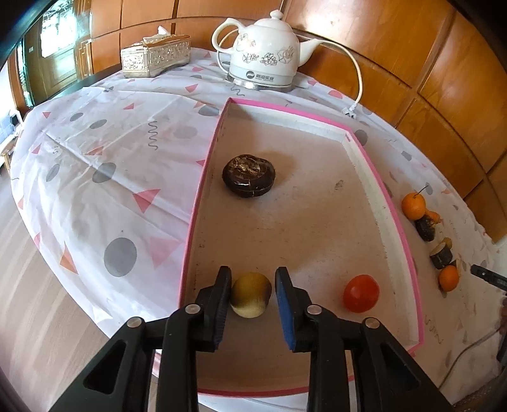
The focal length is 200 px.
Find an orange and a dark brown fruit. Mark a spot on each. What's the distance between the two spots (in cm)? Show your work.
Orange: at (412, 203), depth ≈ 20.4 cm
Dark brown fruit: at (249, 175), depth ≈ 15.5 cm
Offset in the image plane ≈ 22.8 cm
Depth offset = 20.4 − 15.5 = 4.9 cm
Straight-line distance = √(offset in the image plane² + depth offset²) = √(22.8² + 4.9²) = 23.3 cm
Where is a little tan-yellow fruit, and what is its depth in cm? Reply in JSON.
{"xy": [250, 292], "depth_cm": 9.9}
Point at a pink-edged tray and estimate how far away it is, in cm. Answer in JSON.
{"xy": [328, 222], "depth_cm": 17.4}
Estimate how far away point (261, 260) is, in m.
0.141
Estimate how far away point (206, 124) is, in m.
0.230
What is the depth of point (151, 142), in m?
0.195
